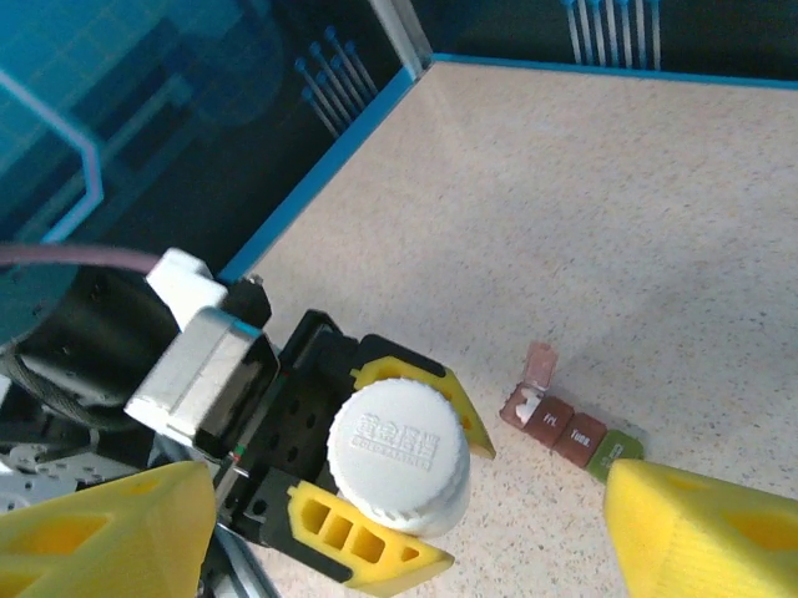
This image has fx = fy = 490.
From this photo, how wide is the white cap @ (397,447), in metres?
0.042 m
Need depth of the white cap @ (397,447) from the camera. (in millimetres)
142 mm
